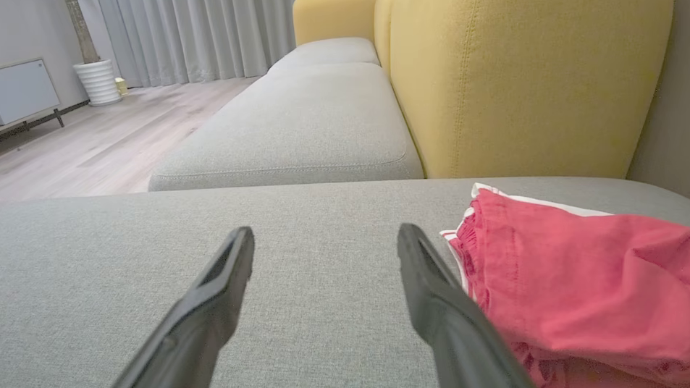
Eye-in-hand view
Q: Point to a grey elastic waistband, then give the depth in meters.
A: Not found
